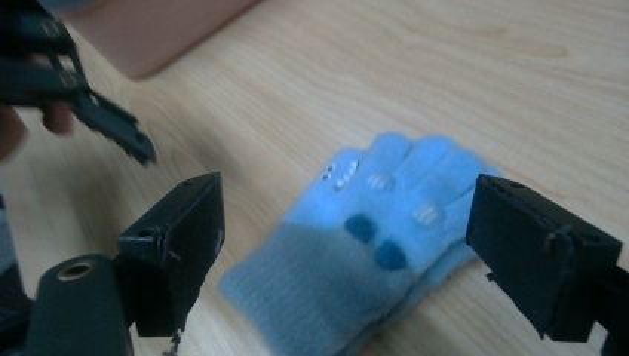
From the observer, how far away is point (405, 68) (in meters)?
0.229

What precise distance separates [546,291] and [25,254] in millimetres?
292

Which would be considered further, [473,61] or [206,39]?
[206,39]

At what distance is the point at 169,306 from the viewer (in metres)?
0.067

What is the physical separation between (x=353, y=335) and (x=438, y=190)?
7.7 centimetres

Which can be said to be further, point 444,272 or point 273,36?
point 273,36

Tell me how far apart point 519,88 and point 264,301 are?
0.633ft

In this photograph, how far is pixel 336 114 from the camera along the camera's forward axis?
22.1 cm

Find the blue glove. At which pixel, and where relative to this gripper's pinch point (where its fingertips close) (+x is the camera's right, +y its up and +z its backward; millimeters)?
[371,251], offset (17, -26, -29)

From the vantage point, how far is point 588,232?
6.3 cm

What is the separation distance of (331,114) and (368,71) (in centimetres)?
4.6

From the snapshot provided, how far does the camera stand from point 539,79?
0.198 metres

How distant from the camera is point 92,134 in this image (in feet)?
0.894

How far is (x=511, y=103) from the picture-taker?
19.4cm

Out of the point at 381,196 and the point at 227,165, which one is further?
the point at 227,165

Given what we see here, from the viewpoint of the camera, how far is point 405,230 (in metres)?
0.145

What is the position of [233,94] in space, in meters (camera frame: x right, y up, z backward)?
(-0.064, 0.067, -0.258)

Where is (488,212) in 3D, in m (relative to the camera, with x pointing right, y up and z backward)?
(0.048, -0.010, -0.088)
